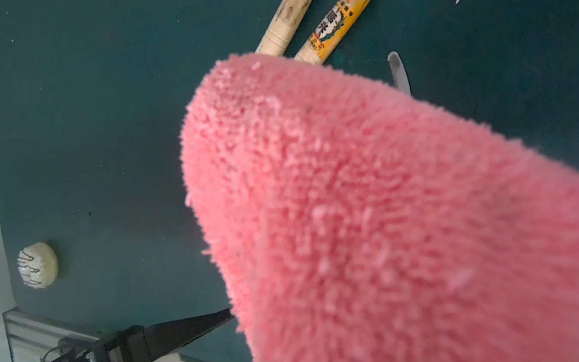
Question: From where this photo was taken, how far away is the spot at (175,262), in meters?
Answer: 0.452

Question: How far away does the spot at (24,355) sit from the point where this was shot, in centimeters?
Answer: 74.0

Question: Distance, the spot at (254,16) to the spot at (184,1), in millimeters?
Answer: 106

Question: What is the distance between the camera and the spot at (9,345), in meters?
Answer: 0.769

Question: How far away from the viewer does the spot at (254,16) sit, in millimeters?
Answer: 316

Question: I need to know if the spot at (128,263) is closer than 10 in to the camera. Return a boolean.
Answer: False

